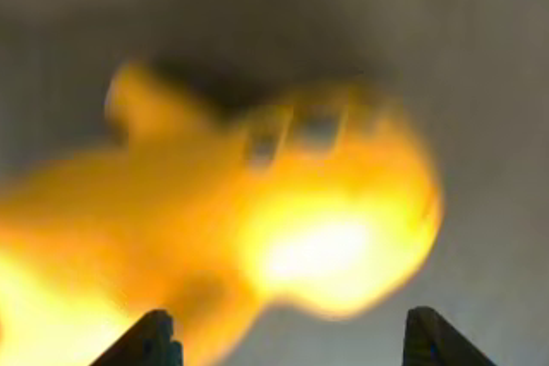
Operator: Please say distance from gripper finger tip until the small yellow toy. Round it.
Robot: 6cm
